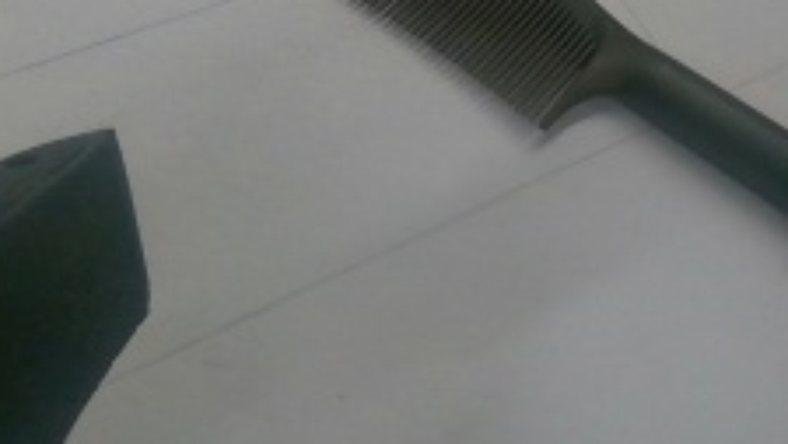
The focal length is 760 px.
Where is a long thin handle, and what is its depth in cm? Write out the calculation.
Position in the image: (740, 141)
Edges: (750, 187), (785, 131)
Size in the image = √((785 - 750)² + (187 - 131)²) = 66 px
Actual size ≈ 1.9 cm
Distance = focal length · actual size / size in the image = 760 · 1.9 / 66 = 21.9 cm
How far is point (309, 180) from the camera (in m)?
0.209
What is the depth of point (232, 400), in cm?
18.3
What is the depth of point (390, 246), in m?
0.205
